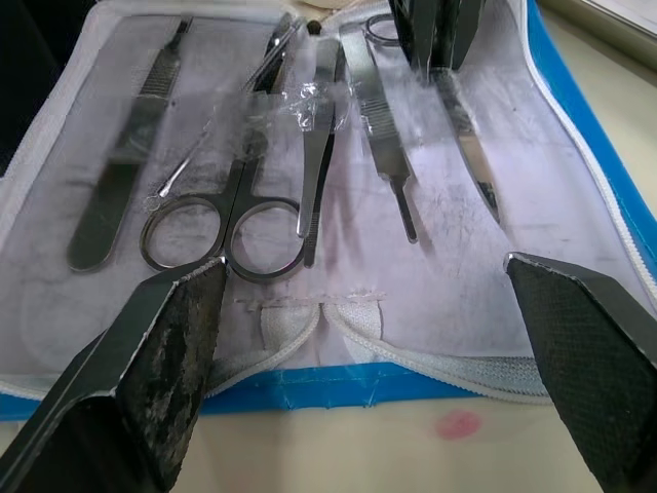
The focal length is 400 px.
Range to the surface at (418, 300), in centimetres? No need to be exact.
9 cm
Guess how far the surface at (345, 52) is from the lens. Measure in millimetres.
149 mm
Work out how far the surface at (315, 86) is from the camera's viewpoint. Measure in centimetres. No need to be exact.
14 cm
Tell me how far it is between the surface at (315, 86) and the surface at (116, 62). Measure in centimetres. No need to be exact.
8 cm
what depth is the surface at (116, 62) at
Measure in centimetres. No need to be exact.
15 cm
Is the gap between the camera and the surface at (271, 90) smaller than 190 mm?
yep
